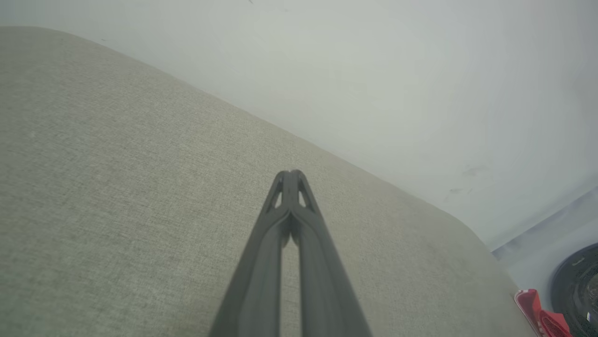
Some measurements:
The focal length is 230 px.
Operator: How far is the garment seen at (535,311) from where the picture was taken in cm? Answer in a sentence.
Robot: The camera is separated from the garment seen at (535,311) by 39.5 centimeters.
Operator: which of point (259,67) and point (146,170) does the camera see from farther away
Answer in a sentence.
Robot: Given point (259,67) and point (146,170), the farther one from the lens is point (259,67).
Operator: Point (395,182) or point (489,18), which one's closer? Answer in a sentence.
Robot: Comparing how far point (489,18) and point (395,182) are from the camera, the nearer is point (489,18).
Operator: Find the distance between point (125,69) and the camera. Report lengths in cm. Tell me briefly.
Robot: From the lens, point (125,69) is about 33.5 centimeters away.
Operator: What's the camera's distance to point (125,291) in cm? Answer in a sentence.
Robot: In this image, the depth of point (125,291) is roughly 14.5 centimeters.
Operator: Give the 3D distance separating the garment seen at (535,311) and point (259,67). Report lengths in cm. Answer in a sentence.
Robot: In the real scene, the garment seen at (535,311) and point (259,67) are separated by 75.6 centimeters, point to point.
